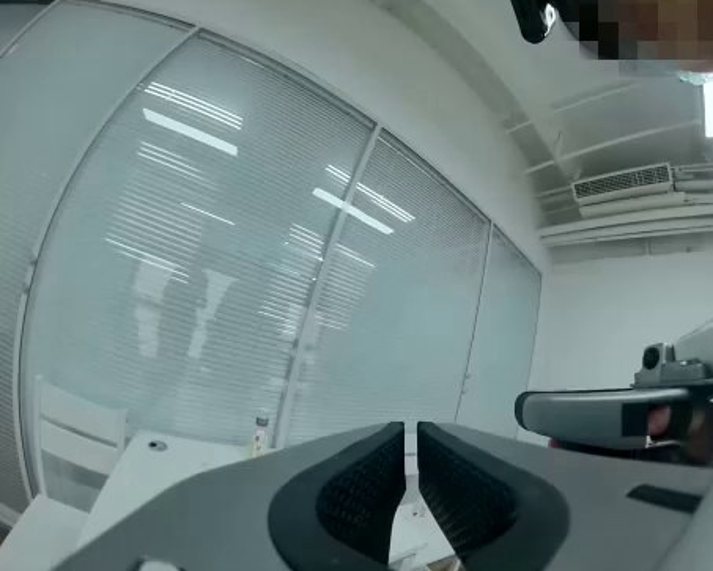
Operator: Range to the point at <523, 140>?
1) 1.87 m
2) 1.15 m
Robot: 1) 1.87 m
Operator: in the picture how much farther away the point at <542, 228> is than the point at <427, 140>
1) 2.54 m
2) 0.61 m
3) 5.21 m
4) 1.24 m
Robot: 2) 0.61 m
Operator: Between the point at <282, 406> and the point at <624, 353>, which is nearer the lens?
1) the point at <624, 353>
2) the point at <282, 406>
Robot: 2) the point at <282, 406>
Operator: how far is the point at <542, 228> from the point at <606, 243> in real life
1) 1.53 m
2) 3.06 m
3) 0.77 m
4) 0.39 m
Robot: 3) 0.77 m
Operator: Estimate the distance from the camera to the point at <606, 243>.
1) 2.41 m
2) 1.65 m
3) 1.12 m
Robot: 2) 1.65 m
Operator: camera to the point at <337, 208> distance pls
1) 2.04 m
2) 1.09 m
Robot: 2) 1.09 m
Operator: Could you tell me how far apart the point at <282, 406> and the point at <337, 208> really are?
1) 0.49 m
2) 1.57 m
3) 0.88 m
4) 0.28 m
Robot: 3) 0.88 m
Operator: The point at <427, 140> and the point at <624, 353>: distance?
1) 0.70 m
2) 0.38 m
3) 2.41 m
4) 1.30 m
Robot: 3) 2.41 m
